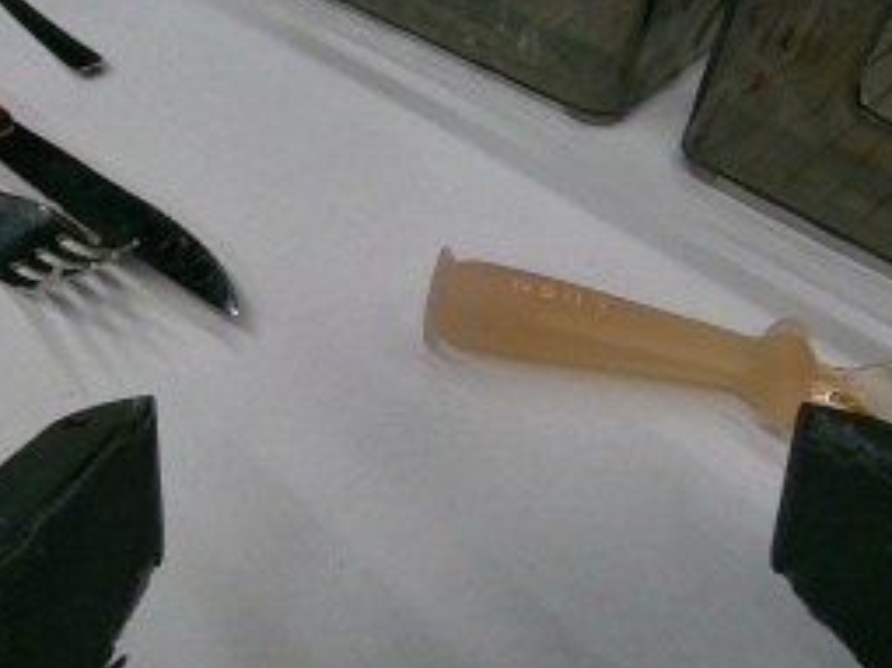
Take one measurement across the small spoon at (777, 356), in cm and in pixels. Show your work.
Actual size: about 2.2 cm
Edge pixels: (766, 422), (784, 318)
Size in the image = sqrt((784 - 766)^2 + (422 - 318)^2) = 106 px
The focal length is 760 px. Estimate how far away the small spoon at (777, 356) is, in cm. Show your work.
Depth = focal length * actual size / size in the image = 760 * 2.2 / 106 = 15.8 cm
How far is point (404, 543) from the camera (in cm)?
13.8
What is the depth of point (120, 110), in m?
0.23
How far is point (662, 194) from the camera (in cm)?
19.8
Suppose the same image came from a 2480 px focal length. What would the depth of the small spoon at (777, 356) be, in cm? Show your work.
Depth = focal length * actual size / size in the image = 2480 * 2.2 / 106 = 51.5 cm
